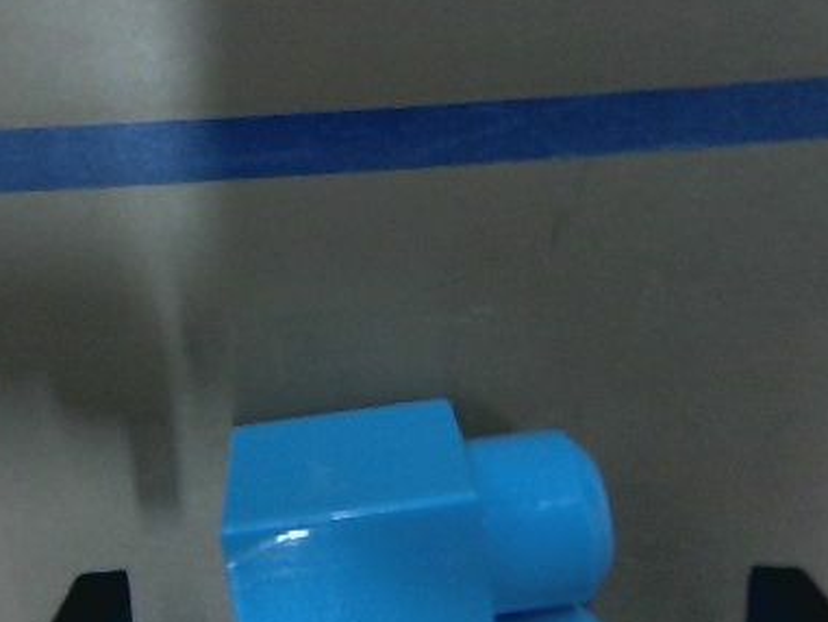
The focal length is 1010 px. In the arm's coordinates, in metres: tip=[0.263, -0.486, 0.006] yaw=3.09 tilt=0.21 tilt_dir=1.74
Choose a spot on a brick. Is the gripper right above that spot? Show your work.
Brick: at (394, 564)
Where the gripper would land: (444, 582)
Error right in the picture: about -0.009 m
Error up in the picture: about 0.021 m
Picture right, in the arm's axes = (cos(yaw), sin(yaw)) = (cos(3.09), sin(3.09)) = (-0.999, 0.052)
Picture up, in the arm's axes = (-sin(yaw), cos(yaw)) = (-0.052, -0.999)
Move = error right * picture right + error up * picture up = -0.009 * (-0.999, 0.052) + 0.021 * (-0.052, -0.999) = (0.008, -0.021) m
Target = tip + move = (0.263, -0.486) + (0.008, -0.021) = (0.271, -0.507) m
Distance to move = sqrt(0.008^2 + (-0.021)^2) = 0.022 m
Lined up (within 0.02 m)? 0.022 >= 0.02, so no
